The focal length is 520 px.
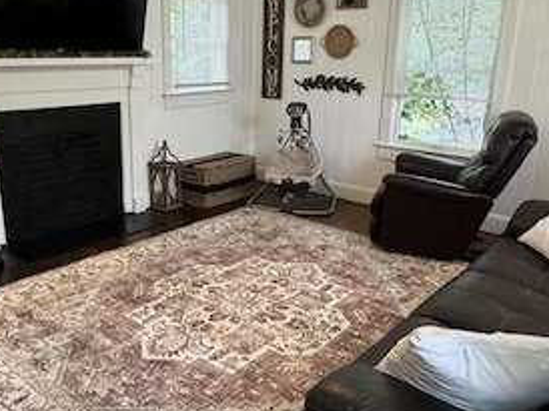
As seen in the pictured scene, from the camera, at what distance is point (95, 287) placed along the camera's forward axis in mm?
3095

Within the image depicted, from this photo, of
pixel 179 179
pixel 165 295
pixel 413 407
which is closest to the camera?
pixel 413 407

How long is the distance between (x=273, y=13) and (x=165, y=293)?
3348 mm

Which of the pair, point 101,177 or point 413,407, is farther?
point 101,177

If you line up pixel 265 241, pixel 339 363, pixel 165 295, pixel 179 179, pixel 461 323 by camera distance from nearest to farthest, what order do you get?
pixel 461 323 < pixel 339 363 < pixel 165 295 < pixel 265 241 < pixel 179 179

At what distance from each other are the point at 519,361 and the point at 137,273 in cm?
251

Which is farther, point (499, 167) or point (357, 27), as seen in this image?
point (357, 27)

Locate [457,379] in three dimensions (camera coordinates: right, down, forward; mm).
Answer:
(426, 414, 1292)

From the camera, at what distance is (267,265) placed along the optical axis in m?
3.53

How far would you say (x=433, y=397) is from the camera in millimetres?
1323

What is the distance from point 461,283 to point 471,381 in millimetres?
1141

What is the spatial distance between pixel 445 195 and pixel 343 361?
1.52m

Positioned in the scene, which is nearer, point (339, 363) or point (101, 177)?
point (339, 363)

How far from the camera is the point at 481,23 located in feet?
14.2

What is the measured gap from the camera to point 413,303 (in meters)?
3.12

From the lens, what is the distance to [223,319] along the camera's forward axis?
2800 mm

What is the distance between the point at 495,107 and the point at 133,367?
11.3ft

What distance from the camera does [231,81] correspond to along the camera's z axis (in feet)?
17.7

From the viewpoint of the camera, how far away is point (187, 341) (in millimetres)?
2586

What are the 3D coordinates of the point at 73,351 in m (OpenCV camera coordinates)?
(-0.98, 0.71, 2.44)

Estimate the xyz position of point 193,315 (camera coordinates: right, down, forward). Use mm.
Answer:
(-457, 602, 2827)

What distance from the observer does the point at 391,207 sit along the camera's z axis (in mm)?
3752

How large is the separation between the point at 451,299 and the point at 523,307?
0.91ft
